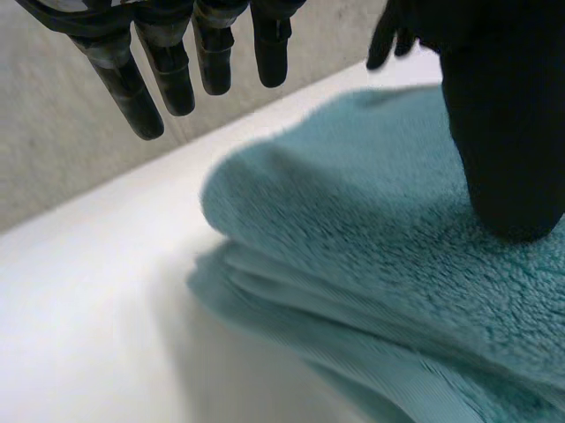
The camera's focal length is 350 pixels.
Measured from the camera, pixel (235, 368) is 295 millimeters away.
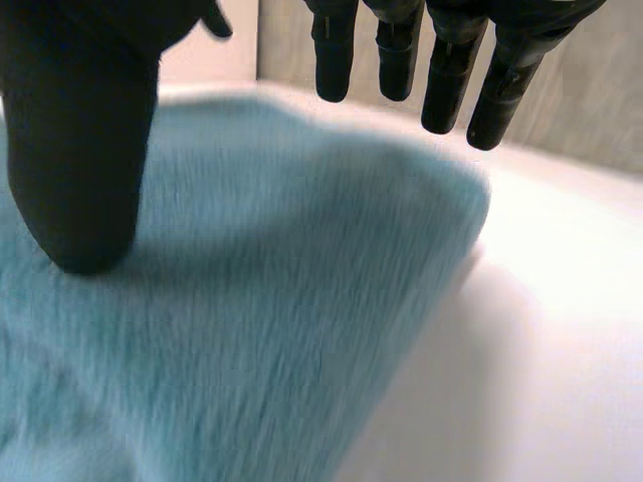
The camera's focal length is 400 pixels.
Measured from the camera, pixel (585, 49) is 480 millimeters away.
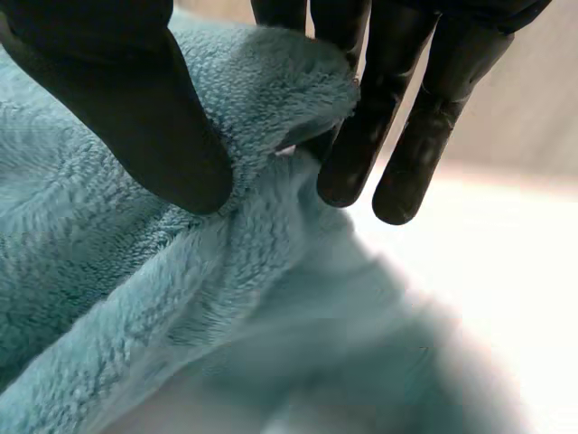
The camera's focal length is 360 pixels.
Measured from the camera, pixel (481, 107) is 523 millimeters away.
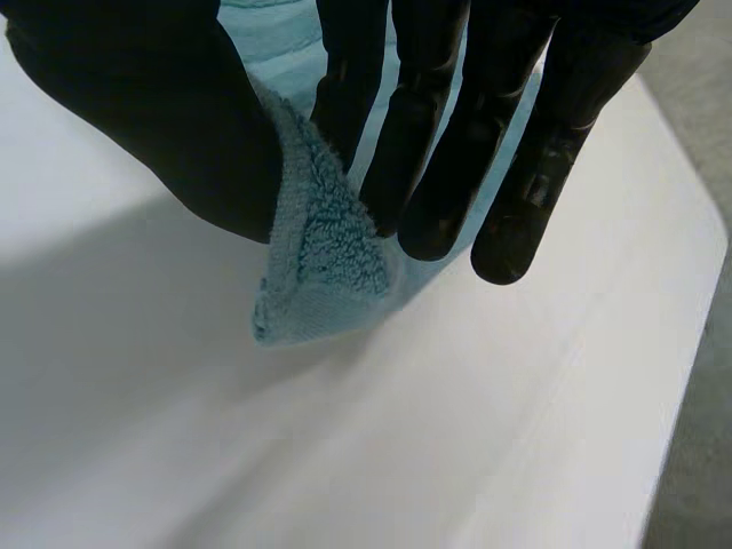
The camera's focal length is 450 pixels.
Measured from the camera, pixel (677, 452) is 804 millimeters away.
